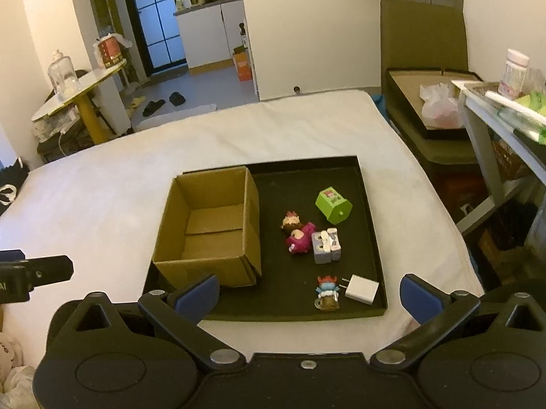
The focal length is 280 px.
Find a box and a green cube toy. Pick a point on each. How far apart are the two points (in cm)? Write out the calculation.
Box: at (209, 226), depth: about 51.7 cm
Green cube toy: at (331, 202), depth: about 49.3 cm
Offset in the image plane: about 23.4 cm
Depth offset = 51.7 - 49.3 = 2.4 cm
Straight-line distance = sqrt(offset in the image plane^2 + depth offset^2) = sqrt(23.4^2 + 2.4^2) = 23.5 cm
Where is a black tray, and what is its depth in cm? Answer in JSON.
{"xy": [284, 295], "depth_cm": 42.8}
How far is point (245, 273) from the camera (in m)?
0.404
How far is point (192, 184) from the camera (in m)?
0.494
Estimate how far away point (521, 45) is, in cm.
57.9
